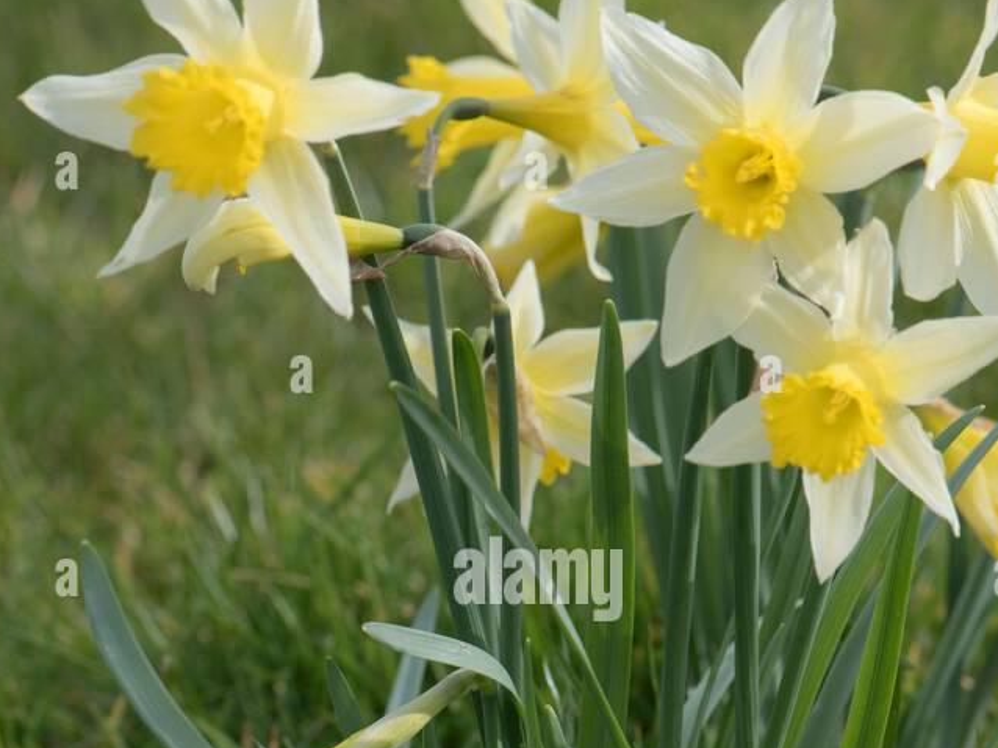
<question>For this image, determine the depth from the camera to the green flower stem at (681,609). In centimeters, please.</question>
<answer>Approx. 58 cm</answer>
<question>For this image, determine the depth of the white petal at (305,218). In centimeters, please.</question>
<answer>Approx. 51 cm</answer>
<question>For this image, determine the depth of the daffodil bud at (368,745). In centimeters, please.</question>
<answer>Approx. 53 cm</answer>
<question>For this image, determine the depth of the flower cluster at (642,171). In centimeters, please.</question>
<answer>Approx. 52 cm</answer>
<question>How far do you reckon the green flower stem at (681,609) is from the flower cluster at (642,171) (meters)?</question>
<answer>Approx. 0.09 m</answer>
